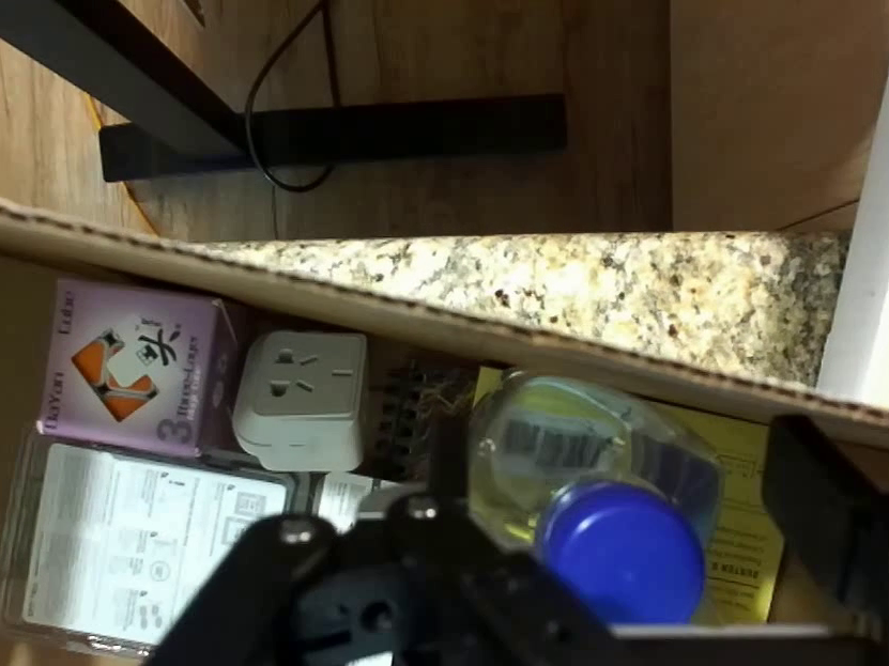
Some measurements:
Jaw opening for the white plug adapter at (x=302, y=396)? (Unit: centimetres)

About 5.1 centimetres.

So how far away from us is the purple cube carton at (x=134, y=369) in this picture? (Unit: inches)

About 11.7 inches.

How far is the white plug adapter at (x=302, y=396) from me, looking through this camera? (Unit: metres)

About 0.310 metres.

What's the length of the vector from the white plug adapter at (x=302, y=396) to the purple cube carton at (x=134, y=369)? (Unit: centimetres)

About 6.3 centimetres.

